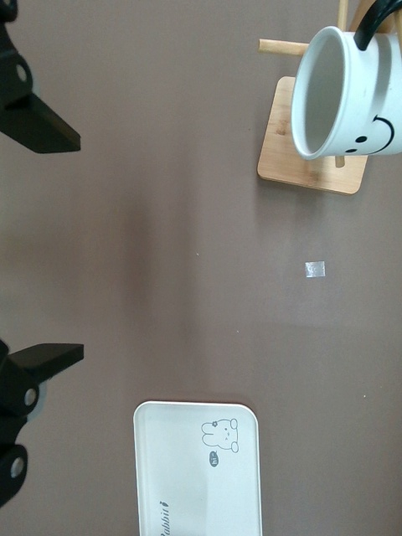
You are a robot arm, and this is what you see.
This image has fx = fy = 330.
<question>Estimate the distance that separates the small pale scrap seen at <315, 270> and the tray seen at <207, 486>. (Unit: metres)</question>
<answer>~0.416 meters</answer>
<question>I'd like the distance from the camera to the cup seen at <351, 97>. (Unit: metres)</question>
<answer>~0.226 meters</answer>
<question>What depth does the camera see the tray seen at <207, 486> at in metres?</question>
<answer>~0.562 meters</answer>
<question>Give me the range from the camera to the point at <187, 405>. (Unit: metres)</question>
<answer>~0.562 meters</answer>
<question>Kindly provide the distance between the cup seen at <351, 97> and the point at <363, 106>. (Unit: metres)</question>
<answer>~0.012 meters</answer>
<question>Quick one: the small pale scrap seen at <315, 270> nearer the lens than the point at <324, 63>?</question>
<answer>no</answer>
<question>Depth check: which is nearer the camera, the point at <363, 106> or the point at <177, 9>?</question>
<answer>the point at <363, 106></answer>
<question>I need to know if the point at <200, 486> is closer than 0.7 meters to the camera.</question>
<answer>yes</answer>
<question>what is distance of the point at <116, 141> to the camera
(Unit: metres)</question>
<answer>~0.569 meters</answer>
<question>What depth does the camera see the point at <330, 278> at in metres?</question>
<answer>~0.516 meters</answer>
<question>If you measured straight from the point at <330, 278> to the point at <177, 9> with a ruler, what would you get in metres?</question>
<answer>~0.516 meters</answer>
